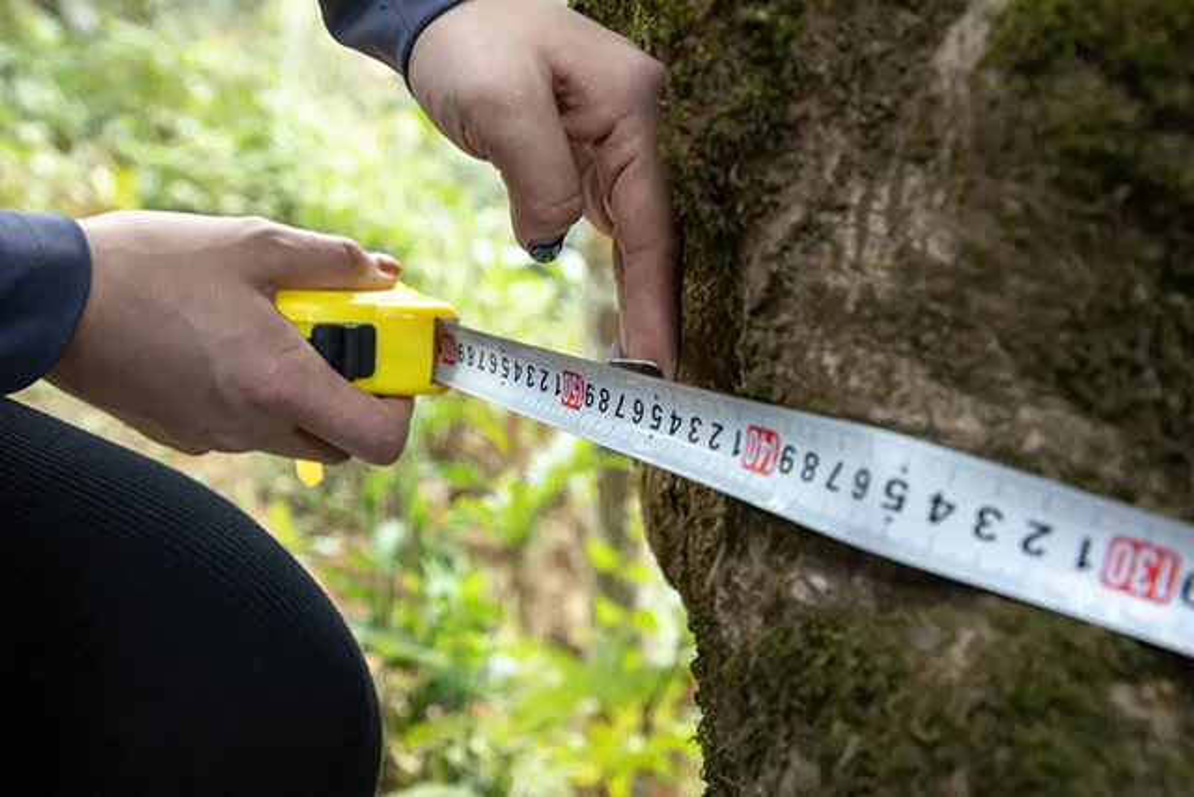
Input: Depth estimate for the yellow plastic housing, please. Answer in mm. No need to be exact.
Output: approx. 612 millimetres
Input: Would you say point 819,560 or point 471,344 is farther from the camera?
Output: point 471,344
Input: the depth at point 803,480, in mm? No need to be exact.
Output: approx. 479 millimetres
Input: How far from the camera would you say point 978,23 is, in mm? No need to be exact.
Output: approx. 465 millimetres
